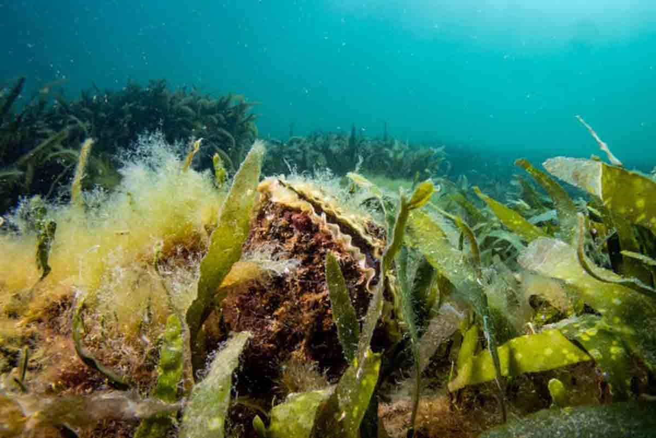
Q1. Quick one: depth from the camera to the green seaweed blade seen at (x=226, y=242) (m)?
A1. 0.238 meters

